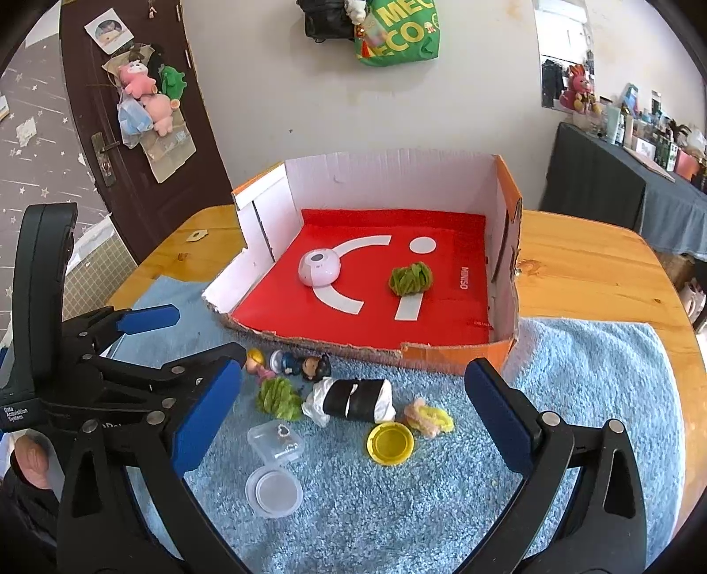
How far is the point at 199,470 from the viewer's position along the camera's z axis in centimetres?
15.9

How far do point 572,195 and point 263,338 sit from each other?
1192 millimetres

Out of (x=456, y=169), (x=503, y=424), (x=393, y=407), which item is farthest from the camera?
(x=456, y=169)

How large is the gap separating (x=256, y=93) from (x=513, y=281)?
1484 millimetres

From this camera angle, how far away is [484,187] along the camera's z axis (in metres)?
0.275

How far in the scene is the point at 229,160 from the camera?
145.5cm

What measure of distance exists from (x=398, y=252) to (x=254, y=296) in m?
0.177

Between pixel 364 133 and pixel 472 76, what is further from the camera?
pixel 364 133

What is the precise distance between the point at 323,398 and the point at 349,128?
4.199ft

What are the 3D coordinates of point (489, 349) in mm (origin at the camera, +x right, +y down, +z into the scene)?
(86, 41, 151)

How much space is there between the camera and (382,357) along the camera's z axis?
0.668 ft

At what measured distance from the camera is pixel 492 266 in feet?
0.869

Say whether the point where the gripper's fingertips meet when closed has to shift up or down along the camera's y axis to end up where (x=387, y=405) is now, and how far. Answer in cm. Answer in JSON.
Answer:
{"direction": "down", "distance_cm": 4.6}

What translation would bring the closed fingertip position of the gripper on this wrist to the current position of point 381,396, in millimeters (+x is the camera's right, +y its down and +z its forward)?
(20, 42, 46)

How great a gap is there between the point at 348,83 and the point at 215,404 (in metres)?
1.318

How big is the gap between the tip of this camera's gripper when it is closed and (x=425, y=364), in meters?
0.086

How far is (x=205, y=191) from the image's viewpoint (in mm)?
1390

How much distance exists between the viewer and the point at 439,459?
0.486 feet

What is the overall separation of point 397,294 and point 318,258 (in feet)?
0.313

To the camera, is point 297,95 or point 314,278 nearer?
point 314,278

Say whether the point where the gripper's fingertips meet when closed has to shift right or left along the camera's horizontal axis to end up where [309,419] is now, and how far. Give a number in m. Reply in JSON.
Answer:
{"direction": "left", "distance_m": 0.033}

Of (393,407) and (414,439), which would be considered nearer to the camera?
(414,439)

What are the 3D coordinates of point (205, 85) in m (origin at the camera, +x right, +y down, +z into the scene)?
(-0.843, -1.134, 1.100)

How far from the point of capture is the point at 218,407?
0.081 meters

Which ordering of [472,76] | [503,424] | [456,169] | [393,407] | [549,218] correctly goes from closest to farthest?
1. [503,424]
2. [393,407]
3. [456,169]
4. [549,218]
5. [472,76]

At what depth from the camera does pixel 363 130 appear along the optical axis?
1.154 m

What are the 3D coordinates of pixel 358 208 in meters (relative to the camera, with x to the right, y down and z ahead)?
(0.010, -0.099, 0.359)
